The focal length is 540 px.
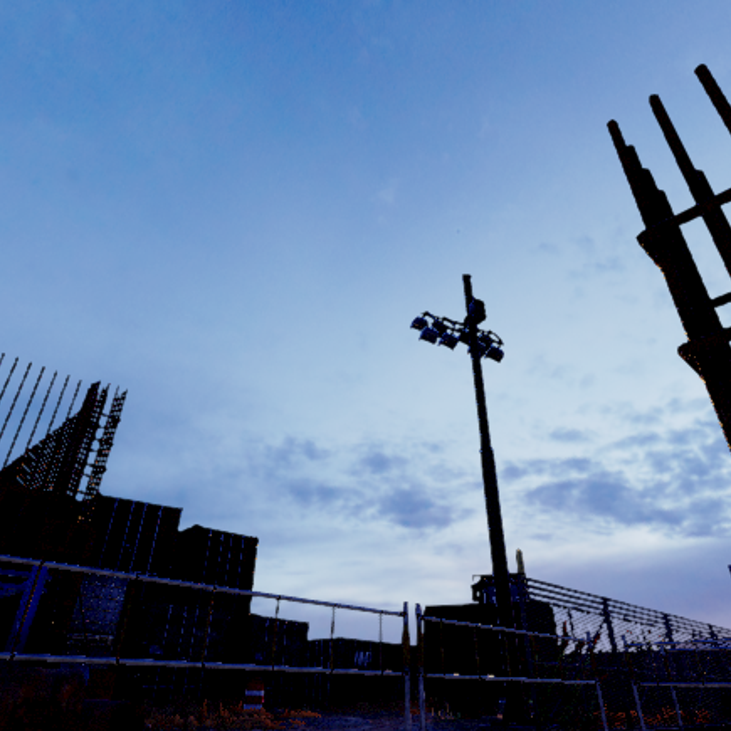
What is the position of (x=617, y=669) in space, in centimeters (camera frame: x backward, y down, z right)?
(-1293, 702, 590)

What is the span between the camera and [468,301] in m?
16.0

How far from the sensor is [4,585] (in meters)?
6.42

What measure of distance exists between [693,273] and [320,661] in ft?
83.5

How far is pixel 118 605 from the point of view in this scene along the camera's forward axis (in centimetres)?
1239

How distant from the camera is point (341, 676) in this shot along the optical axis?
74.7 feet

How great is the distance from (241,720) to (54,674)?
6.64m

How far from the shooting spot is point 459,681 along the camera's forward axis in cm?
1590

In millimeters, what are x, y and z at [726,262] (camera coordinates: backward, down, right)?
(-1402, -280, 961)

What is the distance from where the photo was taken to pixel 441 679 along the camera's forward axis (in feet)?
52.8

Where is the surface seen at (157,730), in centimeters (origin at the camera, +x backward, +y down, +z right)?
(-902, 578, -332)

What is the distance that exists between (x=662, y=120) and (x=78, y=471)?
10.9 m

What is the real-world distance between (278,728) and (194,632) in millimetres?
4805

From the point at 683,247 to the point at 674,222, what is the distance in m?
0.54

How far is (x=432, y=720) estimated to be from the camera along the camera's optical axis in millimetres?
15233

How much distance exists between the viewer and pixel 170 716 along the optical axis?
10.7 metres

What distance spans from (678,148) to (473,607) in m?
16.1

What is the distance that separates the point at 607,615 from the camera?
13532mm
